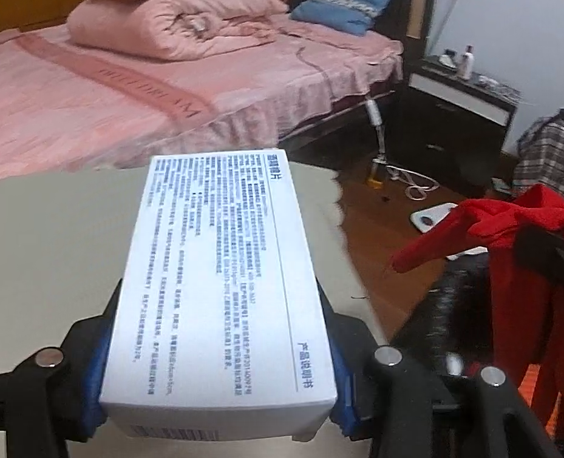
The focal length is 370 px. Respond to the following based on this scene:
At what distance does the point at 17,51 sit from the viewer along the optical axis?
1.138 m

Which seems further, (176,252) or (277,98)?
(277,98)

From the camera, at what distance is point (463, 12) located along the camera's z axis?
1428 mm

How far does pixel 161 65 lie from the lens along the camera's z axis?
1.016m

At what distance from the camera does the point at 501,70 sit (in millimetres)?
1451

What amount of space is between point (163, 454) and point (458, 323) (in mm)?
269

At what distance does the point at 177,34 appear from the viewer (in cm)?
102.5

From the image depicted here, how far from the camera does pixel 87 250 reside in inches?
13.83

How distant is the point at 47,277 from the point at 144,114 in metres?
0.553

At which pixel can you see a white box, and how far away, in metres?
(221, 286), 0.100 metres

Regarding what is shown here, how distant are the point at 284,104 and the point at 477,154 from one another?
2.939ft

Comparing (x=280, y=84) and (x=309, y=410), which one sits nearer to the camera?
(x=309, y=410)

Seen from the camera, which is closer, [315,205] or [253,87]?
[315,205]

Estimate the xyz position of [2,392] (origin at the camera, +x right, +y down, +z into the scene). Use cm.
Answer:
(-6.0, 4.0, 6.1)

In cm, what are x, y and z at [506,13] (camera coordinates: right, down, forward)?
(111.5, -94.1, 130.0)

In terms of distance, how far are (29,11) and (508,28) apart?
3.368 m

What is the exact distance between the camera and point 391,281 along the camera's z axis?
1097mm

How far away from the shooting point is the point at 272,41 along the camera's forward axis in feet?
4.485
